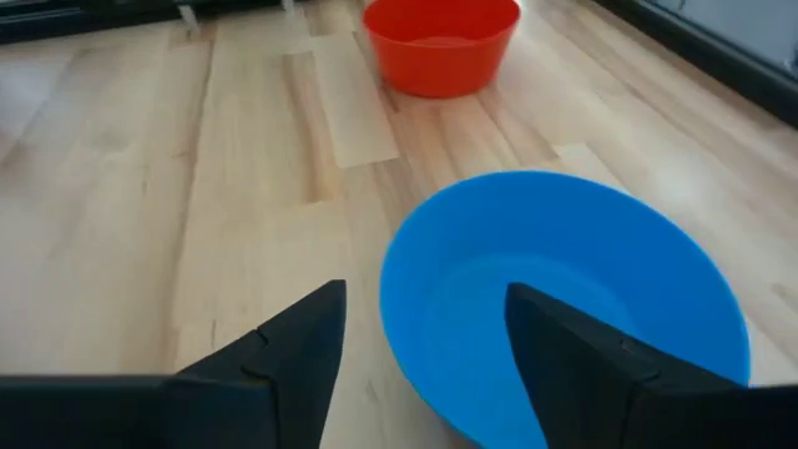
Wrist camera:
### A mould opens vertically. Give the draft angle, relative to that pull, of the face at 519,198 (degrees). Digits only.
16

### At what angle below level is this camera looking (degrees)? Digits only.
48

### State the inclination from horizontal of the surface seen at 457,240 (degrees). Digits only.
74

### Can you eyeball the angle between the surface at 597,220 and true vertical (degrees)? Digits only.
15

